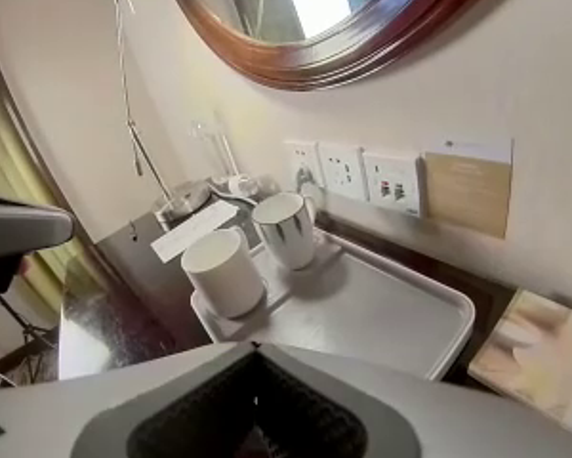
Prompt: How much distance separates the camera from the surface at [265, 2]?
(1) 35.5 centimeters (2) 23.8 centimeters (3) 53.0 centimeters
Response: 1

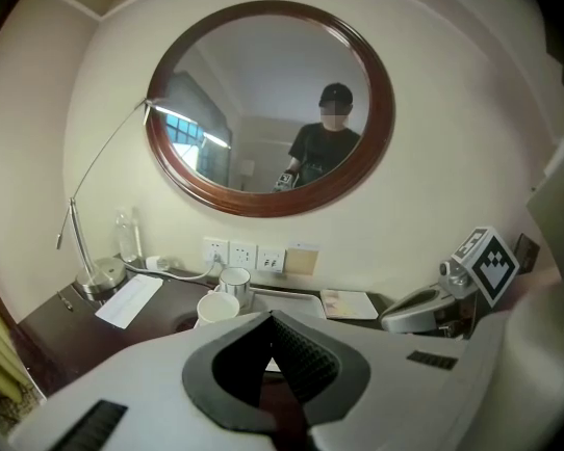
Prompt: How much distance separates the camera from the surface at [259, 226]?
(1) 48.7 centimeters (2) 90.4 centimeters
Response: 1

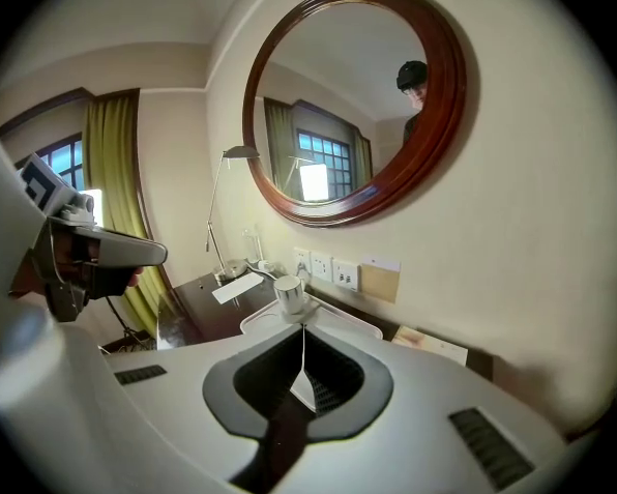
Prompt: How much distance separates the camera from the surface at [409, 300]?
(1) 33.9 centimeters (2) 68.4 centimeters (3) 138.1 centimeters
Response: 1

